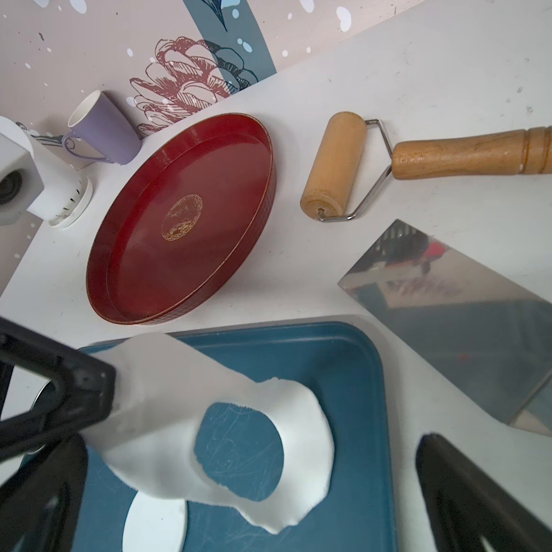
Would the jaws have to travel up or down in the wrist-cam image to be aimed directly at the wooden rolling pin at <543, 150>? Tell me briefly.
I'd say up.
left/right distance from the fingertips to the red plate at <185, 221>
Tell me briefly.
Maybe 4.3 inches left.
Report the depth value at the wooden rolling pin at <543, 150>. Tell me briefly.
7.9 inches.
The blue tray at <325, 355> within 8.4 inches of the fingers' ends?
yes
Could you work out how far sideways the hand has to go to line up with the wooden rolling pin at <543, 150>? Tell me briefly.
Close to 7.1 inches right.
The red plate at <185, 221> — how far ahead of the fingertips along the approach axis? Tell me briefly.
Something like 13.1 inches.
